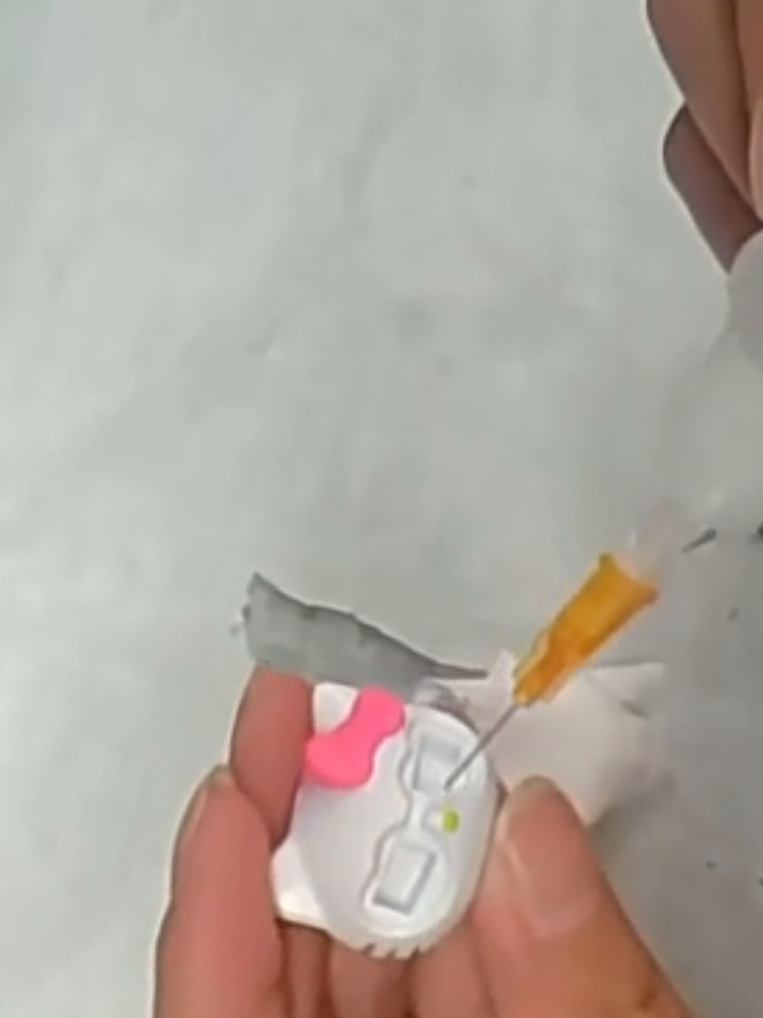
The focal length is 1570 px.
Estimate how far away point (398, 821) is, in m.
0.157
